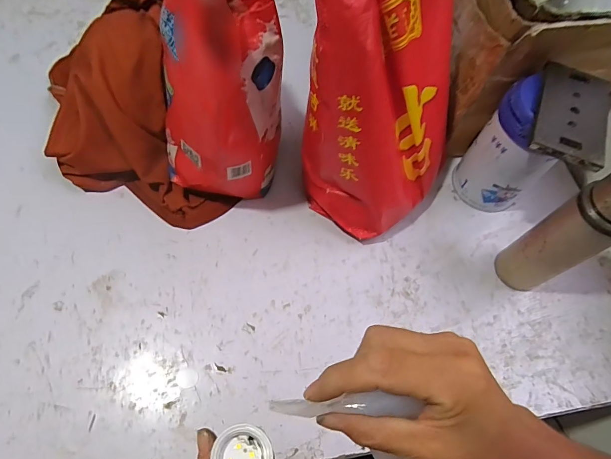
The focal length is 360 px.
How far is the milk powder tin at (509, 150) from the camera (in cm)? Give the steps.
Edge pixels: (542, 76), (459, 198)
Actual span ≈ 24.5 cm
Span in the image = √((542 − 459)² + (198 − 76)²) = 148 px
Distance from the camera = focal length × actual span / span in the image = 360 × 24.5 / 148 = 59.6 cm
